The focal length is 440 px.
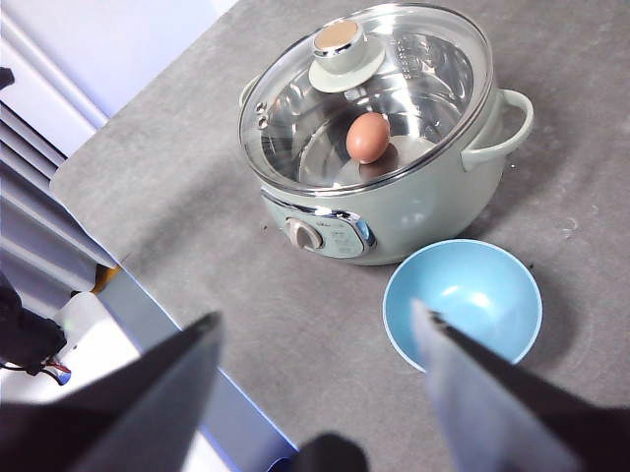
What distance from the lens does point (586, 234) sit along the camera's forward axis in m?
0.404

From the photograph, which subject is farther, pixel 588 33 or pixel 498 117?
pixel 588 33

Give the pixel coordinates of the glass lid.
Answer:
[412, 69]

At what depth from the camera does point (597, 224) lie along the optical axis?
0.405 meters

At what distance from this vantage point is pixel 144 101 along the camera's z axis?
0.828m

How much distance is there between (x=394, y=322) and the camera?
15.25 inches

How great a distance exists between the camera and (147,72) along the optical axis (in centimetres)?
146.0

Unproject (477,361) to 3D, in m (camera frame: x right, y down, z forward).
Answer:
(0.034, 0.028, 0.098)

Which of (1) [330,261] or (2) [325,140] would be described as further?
(2) [325,140]

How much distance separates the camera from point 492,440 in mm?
89

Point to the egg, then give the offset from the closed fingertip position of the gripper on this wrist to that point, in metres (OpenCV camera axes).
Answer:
(368, 136), offset (0.046, -0.126, 0.315)

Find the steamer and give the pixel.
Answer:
(412, 212)

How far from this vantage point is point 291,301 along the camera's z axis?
47.6cm

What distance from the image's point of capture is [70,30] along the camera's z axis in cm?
129.3

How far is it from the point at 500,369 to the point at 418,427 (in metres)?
0.302

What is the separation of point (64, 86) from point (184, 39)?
39.9 centimetres

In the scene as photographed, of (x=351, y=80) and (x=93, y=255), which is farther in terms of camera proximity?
(x=93, y=255)

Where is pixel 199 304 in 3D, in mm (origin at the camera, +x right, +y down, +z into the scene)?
(-144, 82, 519)

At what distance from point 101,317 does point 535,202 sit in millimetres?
530

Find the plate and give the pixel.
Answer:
(463, 299)

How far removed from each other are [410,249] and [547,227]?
133 mm
